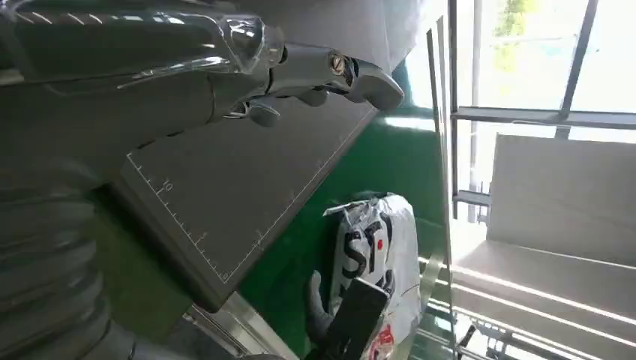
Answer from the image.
Query: Camera distance of the spot at (509, 130)?
Options: 5.40 meters | 2.81 meters | 10.40 meters
Result: 2.81 meters
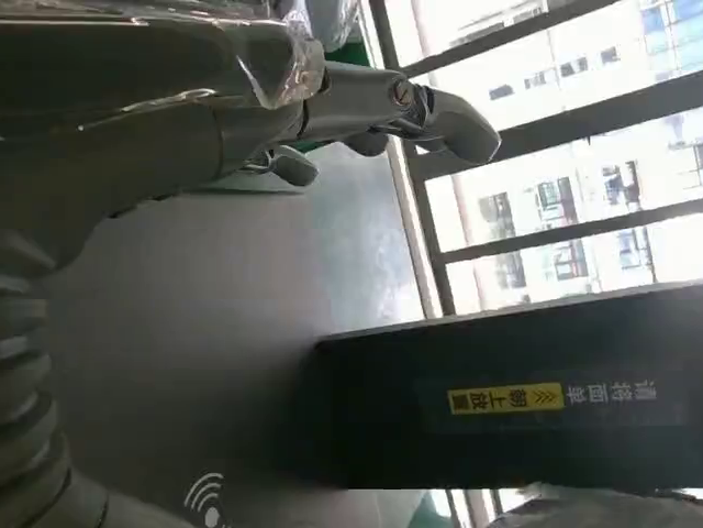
Query: Camera distance of the spot at (568, 404)?
Options: 0.33 meters | 0.16 meters
Result: 0.33 meters
